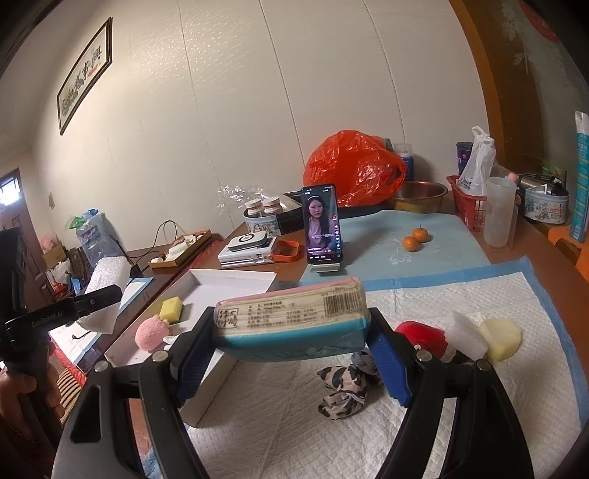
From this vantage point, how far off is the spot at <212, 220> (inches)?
41.6 inches
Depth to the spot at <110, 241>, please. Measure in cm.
131.4 centimetres
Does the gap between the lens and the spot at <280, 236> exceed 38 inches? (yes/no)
No
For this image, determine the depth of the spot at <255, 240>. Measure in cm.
54.3 centimetres
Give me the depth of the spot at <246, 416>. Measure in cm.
21.5 centimetres
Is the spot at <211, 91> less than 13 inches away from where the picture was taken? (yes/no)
No
